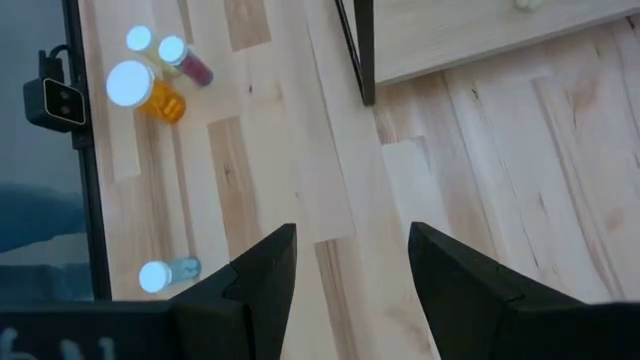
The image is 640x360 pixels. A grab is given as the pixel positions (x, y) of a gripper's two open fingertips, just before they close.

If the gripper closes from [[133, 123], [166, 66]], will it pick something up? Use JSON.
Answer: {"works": true}

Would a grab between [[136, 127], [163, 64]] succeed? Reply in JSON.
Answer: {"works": true}

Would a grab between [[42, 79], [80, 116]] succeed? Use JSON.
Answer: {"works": false, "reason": "blocked"}

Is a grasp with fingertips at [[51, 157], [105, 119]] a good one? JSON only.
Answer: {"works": false, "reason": "misses"}

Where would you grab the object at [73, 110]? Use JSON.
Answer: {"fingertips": [[60, 78], [63, 141]]}

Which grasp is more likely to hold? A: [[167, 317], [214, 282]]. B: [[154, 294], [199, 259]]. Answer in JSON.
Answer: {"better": "B", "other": "misses"}

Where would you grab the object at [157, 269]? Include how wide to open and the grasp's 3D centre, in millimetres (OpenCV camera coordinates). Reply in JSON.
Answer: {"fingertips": [[169, 247], [178, 296]], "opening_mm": 47, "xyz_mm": [-144, 87, 306]}

